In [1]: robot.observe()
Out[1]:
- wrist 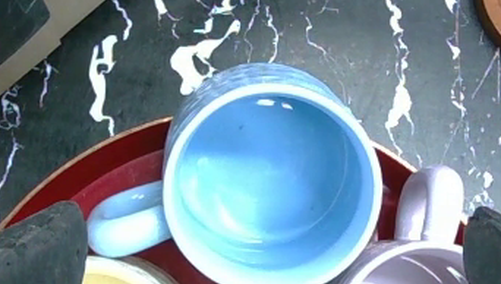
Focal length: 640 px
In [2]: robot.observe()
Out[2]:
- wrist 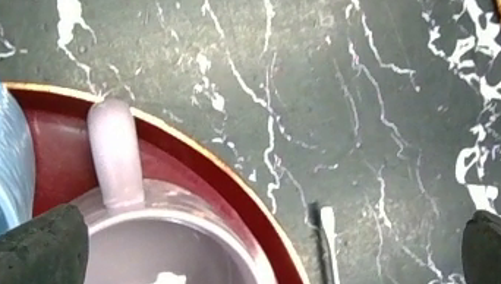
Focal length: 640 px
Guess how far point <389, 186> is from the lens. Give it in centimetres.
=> 34.9 cm
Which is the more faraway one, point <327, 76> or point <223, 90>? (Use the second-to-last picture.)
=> point <327, 76>
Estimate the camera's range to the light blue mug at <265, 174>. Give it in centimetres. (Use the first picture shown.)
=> 33.0 cm
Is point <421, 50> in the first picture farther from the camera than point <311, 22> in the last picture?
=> yep
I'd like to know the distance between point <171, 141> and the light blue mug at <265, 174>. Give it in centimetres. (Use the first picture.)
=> 7.7 cm
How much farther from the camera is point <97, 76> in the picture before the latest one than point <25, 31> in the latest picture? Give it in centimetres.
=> 6.6 cm
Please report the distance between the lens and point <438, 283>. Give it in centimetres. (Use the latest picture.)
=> 35.6 cm
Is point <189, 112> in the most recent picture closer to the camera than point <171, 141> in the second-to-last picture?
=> nope
